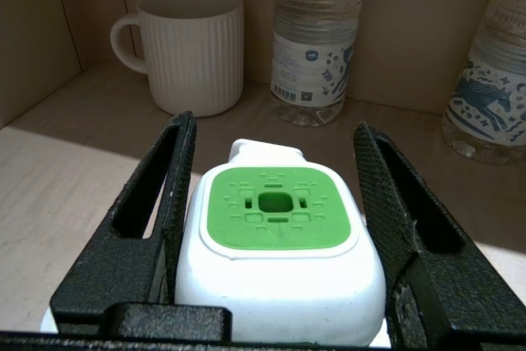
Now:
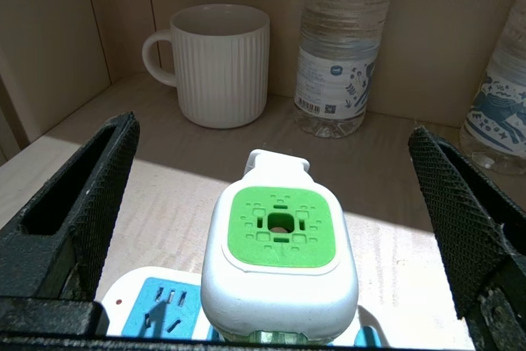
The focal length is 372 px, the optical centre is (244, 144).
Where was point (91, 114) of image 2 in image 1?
[59, 104]
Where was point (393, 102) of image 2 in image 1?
[373, 89]
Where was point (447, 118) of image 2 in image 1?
[429, 105]
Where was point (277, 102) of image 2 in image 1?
[254, 89]
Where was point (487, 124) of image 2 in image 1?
[468, 111]
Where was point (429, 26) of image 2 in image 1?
[410, 9]
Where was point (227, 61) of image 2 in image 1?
[198, 47]
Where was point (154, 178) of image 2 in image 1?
[118, 171]
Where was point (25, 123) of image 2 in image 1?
out of view
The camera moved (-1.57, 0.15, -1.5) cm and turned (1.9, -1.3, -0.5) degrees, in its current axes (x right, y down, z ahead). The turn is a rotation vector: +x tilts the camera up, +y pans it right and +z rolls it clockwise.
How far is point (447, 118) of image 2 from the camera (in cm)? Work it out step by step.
Same point in image 1: (429, 105)
Lens distortion: small
Corrected for the turn = (429, 105) rotated by (-1.9, 1.3, 0.5) degrees = (439, 119)
Shift in x = 439 - 447 = -8 px, too small to triangulate
Estimated depth ~ 36.7 cm
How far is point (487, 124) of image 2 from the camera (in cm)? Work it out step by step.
Same point in image 1: (468, 111)
Lens distortion: small
Corrected for the turn = (468, 111) rotated by (-1.9, 1.3, 0.5) degrees = (479, 125)
Shift in x = 479 - 487 = -8 px, too small to triangulate
Estimated depth ~ 29.9 cm
